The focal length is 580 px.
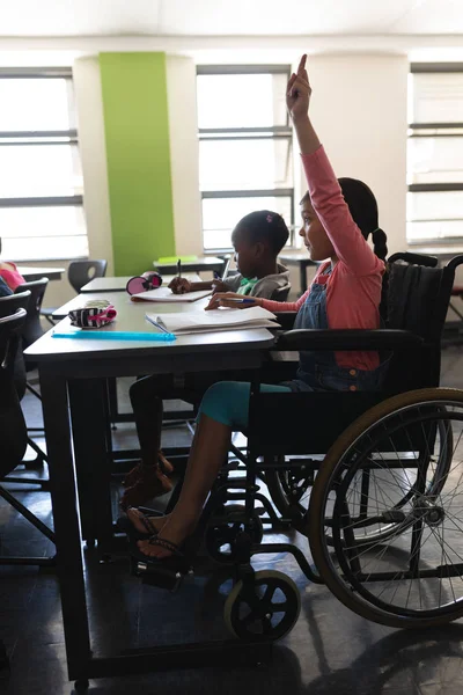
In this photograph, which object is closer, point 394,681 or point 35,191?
point 394,681

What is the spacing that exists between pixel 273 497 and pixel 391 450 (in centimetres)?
59

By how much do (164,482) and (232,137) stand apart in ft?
15.4

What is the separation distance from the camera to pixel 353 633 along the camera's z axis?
4.57 ft

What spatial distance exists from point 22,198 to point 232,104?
2322 millimetres

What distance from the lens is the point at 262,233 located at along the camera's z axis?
2.05 meters

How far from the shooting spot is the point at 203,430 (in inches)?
52.5

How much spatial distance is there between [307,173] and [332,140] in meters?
4.75

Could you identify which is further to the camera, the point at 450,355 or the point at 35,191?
the point at 35,191

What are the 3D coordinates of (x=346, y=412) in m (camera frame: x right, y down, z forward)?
(0.26, 0.15, 1.31)

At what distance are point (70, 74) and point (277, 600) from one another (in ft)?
18.2

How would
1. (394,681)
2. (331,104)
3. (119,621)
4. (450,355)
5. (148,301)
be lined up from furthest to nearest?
1. (331,104)
2. (450,355)
3. (148,301)
4. (119,621)
5. (394,681)

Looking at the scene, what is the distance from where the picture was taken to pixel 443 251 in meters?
5.68

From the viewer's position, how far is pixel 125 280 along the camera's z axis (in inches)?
111

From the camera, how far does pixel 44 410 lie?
3.68ft

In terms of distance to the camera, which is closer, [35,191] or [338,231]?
[338,231]

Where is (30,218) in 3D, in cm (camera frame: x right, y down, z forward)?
(-204, -131, 590)

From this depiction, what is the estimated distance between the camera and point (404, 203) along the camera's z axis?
5.95 metres

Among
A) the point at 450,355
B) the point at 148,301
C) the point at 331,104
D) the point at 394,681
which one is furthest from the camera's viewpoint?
the point at 331,104

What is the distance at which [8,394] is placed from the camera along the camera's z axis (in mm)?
1506

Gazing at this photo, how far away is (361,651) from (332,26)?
5343 millimetres

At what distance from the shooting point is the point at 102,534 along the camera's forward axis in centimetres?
180

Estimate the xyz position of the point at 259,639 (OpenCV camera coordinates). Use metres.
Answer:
(0.06, 0.65, 1.29)
